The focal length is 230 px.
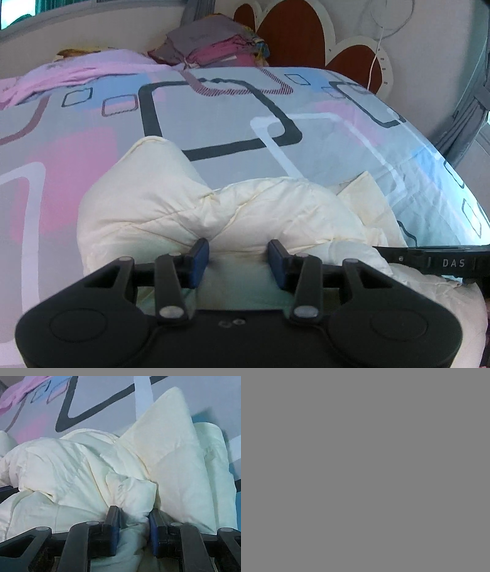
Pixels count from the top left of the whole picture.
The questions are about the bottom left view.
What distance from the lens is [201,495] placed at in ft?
0.388

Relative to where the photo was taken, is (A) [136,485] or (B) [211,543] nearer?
(B) [211,543]

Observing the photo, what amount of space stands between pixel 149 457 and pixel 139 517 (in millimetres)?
45

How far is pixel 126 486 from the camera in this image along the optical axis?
0.448ft

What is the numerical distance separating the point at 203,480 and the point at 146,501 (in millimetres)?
35

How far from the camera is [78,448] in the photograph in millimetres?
167

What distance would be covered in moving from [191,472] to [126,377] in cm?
28.1

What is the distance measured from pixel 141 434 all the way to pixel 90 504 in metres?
0.061

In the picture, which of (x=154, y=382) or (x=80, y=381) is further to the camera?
(x=80, y=381)

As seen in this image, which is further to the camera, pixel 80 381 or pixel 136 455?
pixel 80 381

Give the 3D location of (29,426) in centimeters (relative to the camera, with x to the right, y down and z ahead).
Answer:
(-21.3, -10.8, 49.5)

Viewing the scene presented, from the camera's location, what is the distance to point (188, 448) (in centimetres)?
13.4

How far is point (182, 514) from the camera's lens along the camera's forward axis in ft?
0.388

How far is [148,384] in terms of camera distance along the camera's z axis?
0.307 meters

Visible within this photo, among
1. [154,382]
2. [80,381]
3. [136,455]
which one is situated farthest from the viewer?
[80,381]

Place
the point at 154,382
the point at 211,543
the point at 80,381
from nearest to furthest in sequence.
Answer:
1. the point at 211,543
2. the point at 154,382
3. the point at 80,381

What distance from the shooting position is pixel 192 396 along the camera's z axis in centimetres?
24.3

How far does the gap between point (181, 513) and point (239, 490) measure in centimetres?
7.1

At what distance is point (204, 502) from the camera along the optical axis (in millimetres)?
116

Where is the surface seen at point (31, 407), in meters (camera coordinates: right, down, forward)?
(-0.246, -0.177, 0.573)

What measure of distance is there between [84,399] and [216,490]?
1.105 ft

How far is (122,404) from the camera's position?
0.314 metres

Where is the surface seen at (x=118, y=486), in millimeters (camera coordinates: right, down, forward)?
(-1, 7, 141)
